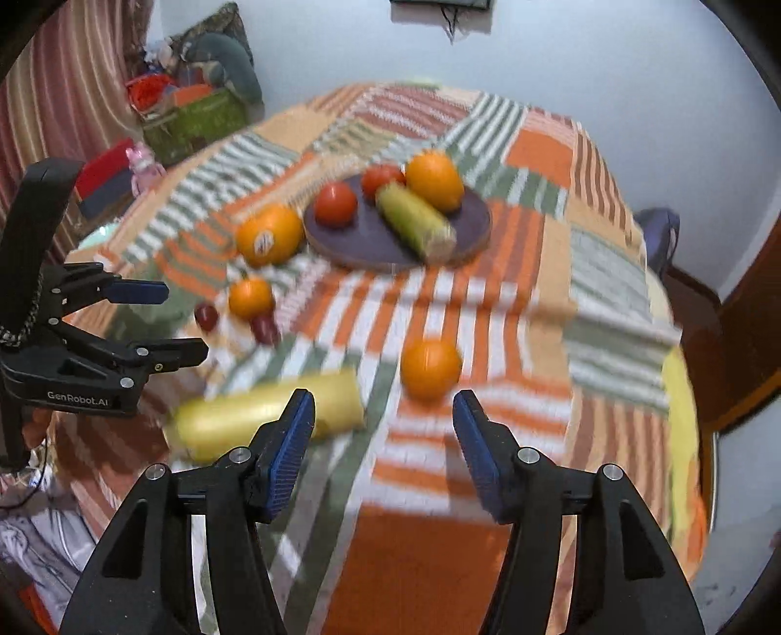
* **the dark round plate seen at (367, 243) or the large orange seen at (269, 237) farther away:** dark round plate
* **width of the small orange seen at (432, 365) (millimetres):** 35
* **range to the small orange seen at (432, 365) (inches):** 6.4
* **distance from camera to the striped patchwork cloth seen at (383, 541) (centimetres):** 11.7
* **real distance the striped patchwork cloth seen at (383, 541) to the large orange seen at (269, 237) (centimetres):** 23.3
